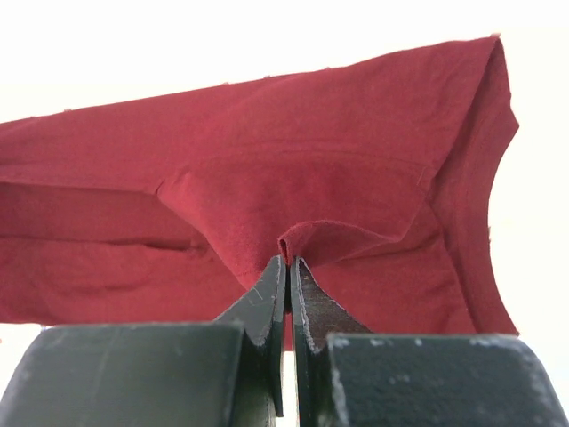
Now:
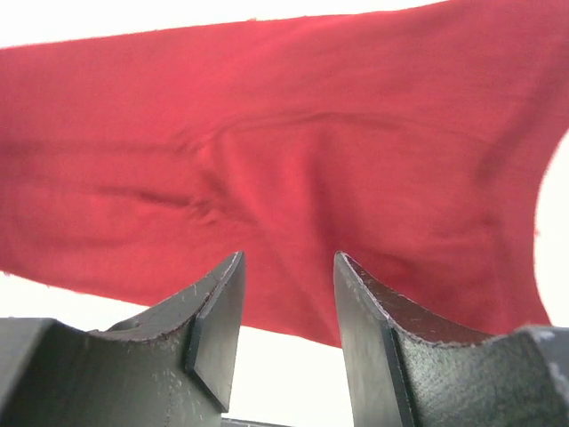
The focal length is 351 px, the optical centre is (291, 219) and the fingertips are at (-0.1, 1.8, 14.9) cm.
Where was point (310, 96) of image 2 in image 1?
[268, 140]
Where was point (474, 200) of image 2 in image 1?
[425, 217]
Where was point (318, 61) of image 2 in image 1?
[279, 112]
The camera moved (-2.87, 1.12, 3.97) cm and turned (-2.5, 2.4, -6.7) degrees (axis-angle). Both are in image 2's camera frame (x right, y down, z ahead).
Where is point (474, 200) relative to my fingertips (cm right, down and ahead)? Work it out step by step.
Match in image 1: (425, 217)
Lens distortion: small
Corrected for the turn = (425, 217) rotated by (2.5, -2.4, 6.7) degrees = (409, 216)
Parallax in x = 409 − 474 = -65 px
Pixels from centre = 409 − 291 = 118 px
Depth = (focal length × move right − pixels from centre × move ahead) / parallax = (351 × (-2.87) − 118 × 3.97) / (-65) = (-1007.37 − 468.46) / (-65) = -1475.83 / (-65) = 22.7 cm
Right of the camera = (x − centre x) × depth / focal length = (474 − 291) × 22.7 / 351 = 11.8 cm
Down from the camera = (y − centre y) × depth / focal length = (200 − 219) × 22.7 / 351 = -1.2 cm
From the fingertips = (right, down, depth) − fingertips = (11.8, -1.2, 22.7) − (-0.1, 1.8, 14.9) = (11.9, -3.0, 7.8) cm
Would closing now pinch that exact spot? no
